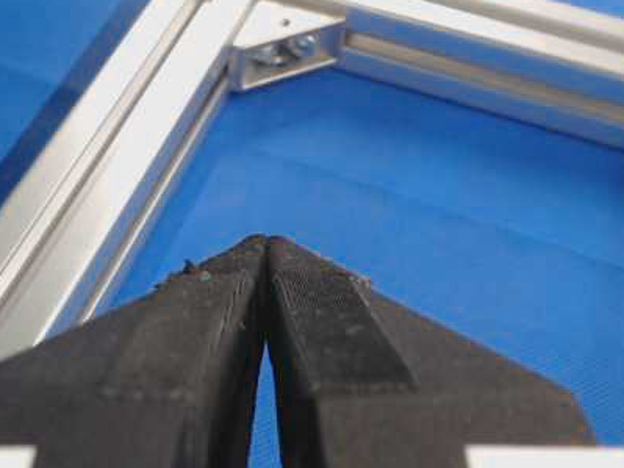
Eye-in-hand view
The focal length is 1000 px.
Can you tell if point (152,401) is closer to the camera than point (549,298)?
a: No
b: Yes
b
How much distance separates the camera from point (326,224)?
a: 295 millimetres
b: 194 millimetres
a
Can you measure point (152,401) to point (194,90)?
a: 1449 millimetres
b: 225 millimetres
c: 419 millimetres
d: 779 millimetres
b
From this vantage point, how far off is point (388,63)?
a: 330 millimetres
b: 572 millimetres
a
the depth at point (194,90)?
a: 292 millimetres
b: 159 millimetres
a
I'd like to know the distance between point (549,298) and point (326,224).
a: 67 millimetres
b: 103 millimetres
a
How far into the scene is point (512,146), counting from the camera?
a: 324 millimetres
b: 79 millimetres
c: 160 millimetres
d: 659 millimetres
a
